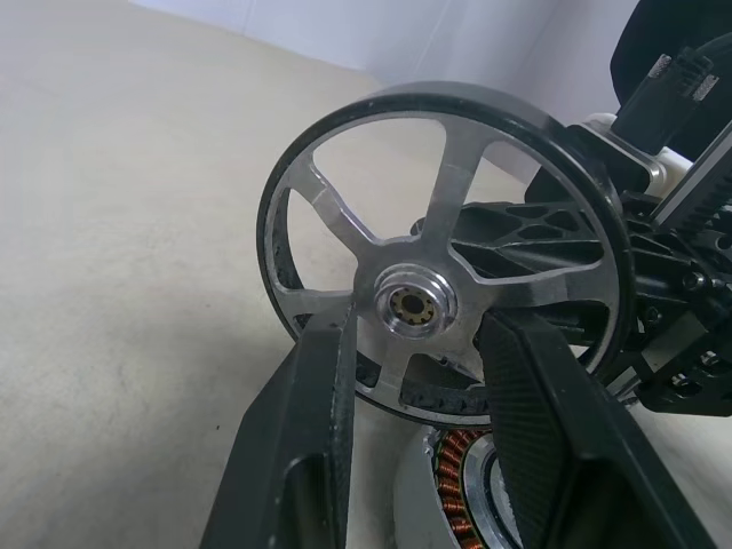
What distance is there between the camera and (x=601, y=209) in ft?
0.251

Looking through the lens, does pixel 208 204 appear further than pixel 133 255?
Yes

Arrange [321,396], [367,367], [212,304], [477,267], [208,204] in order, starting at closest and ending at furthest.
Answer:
[321,396], [477,267], [367,367], [212,304], [208,204]

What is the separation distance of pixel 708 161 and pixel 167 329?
170 mm

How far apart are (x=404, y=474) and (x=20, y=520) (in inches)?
3.63

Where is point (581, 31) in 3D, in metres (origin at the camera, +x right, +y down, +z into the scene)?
(0.407, -0.465, 0.839)

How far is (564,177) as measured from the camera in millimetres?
76

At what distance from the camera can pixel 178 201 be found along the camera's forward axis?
0.223 m

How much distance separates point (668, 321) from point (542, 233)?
0.133ft

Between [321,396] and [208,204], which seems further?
[208,204]

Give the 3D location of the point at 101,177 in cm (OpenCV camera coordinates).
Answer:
(-12.6, -4.7, 21.2)

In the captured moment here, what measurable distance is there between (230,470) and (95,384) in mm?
94

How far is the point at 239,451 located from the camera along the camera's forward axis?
0.206ft

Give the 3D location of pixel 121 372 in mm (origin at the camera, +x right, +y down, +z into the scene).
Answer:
(-75, 30, 138)

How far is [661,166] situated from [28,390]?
0.647 ft

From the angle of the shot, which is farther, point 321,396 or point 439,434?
point 439,434

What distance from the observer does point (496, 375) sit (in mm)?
88

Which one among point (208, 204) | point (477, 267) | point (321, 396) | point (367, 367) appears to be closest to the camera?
point (321, 396)

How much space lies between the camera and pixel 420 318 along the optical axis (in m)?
0.099

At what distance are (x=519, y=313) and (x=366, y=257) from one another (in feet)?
0.110

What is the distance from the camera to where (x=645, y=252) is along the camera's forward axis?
10.4cm

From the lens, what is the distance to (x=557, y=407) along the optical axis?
64mm

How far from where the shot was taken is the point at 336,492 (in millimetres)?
64
